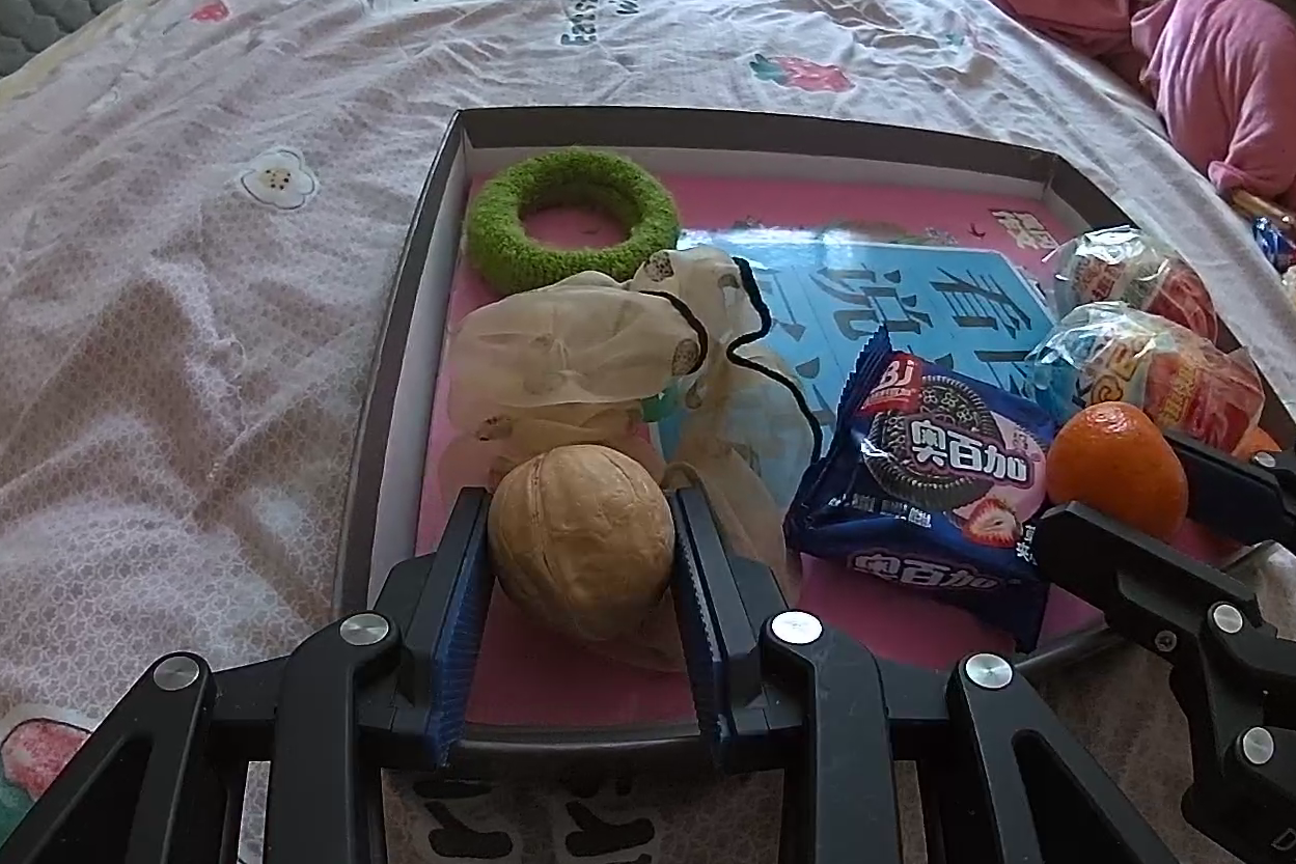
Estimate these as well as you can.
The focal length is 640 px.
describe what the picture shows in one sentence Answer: A black gripper holds a walnut over a shallow pink-bottomed box containing a green fuzzy ring, a sheer beige fabric item, packaged snacks and an orange citrus fruit, all on a patterned bedsheet.
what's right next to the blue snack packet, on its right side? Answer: An orange citrus fruit is just to the right of the blue snack packet.
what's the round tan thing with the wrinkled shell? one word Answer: Walnut
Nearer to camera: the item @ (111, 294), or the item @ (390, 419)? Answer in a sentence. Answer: The item @ (390, 419) is closest.
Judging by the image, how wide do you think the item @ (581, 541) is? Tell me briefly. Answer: 30 mm or so.
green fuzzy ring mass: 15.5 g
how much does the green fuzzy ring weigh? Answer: 15.5 g
